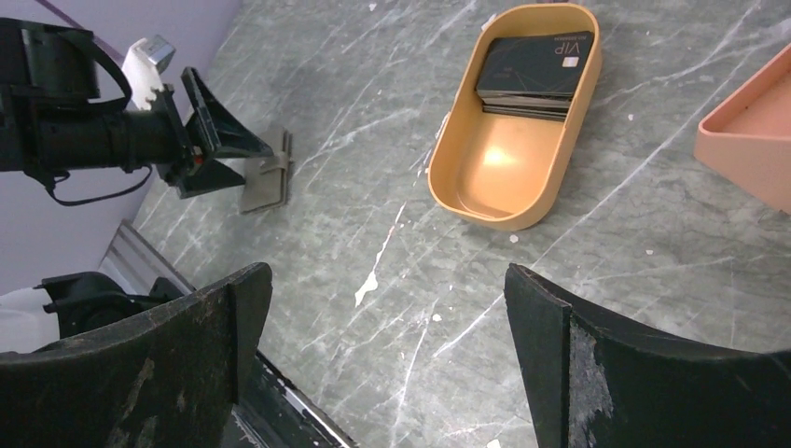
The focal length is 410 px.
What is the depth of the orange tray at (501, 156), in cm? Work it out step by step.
Actual size ≈ 10.8 cm
Edge pixels: (458, 90), (579, 132)
Size in pixels = √((579 − 458)² + (132 − 90)²) = 128 px
Distance = focal length × actual size / size in pixels = 410 × 10.8 / 128 = 34.6 cm
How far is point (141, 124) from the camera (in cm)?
39.8
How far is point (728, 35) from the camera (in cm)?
29.6
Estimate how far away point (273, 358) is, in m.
0.44
